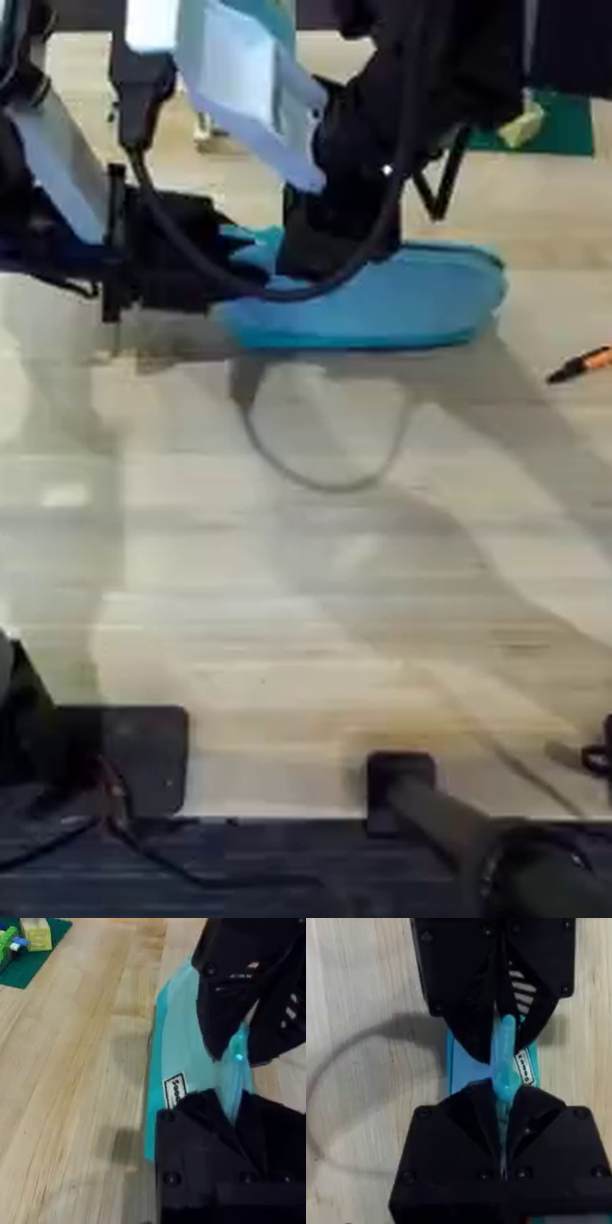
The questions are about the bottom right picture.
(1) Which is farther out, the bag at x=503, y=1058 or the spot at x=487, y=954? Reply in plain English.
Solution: The bag at x=503, y=1058 is deeper.
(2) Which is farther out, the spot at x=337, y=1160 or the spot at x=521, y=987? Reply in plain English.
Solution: The spot at x=337, y=1160 is deeper.
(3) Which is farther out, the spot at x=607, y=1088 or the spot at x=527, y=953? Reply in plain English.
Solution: The spot at x=607, y=1088 is deeper.
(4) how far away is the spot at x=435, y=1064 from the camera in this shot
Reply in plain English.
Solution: The camera is 287 mm from the spot at x=435, y=1064.
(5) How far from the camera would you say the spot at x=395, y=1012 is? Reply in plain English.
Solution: About 277 mm from the camera.
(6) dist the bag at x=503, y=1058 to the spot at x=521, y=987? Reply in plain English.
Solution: Estimated: 45 mm.
